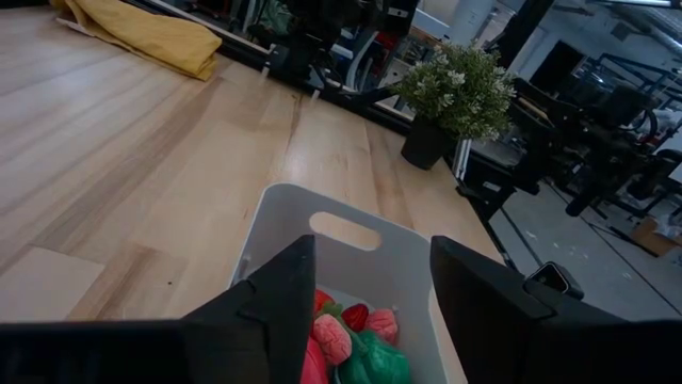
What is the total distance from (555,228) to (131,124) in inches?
163.95

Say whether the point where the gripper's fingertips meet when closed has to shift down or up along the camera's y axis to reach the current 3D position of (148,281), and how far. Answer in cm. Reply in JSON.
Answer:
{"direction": "down", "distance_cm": 3.9}

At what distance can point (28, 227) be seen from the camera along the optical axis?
0.224m

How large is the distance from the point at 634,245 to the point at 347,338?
5.816 m

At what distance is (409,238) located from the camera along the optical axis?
0.885 feet

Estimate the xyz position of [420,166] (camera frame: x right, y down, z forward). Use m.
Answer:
(0.145, -0.054, 0.652)

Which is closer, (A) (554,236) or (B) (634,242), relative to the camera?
(A) (554,236)

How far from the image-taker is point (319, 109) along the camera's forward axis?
662mm

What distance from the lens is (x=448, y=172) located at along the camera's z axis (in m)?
0.702

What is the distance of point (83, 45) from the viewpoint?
1.474ft

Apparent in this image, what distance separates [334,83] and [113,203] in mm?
561

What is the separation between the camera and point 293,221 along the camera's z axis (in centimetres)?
26.8

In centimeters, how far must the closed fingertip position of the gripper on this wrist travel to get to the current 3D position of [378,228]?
16.2

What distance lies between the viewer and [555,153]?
784 millimetres

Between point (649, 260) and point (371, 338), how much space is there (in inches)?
221.28

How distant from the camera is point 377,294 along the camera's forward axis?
11.68 inches

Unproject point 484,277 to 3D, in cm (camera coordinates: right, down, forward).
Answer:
(3.1, 1.8, 7.6)

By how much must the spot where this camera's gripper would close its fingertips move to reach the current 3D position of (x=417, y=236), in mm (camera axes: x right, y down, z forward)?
(47, 13, 158)

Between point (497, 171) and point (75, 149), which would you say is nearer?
point (75, 149)

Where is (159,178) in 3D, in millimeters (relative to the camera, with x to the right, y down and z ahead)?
(-169, -15, 314)

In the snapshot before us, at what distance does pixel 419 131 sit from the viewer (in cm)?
61.5

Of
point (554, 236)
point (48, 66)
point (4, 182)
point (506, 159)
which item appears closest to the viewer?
point (4, 182)

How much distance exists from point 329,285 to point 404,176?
32.4cm

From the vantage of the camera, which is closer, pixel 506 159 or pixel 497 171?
pixel 497 171

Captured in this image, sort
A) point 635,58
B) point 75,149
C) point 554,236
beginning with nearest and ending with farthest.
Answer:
point 75,149 → point 554,236 → point 635,58

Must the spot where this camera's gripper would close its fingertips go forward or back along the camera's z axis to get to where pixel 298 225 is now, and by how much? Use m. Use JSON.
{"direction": "forward", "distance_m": 0.161}

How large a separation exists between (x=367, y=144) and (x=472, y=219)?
221 mm
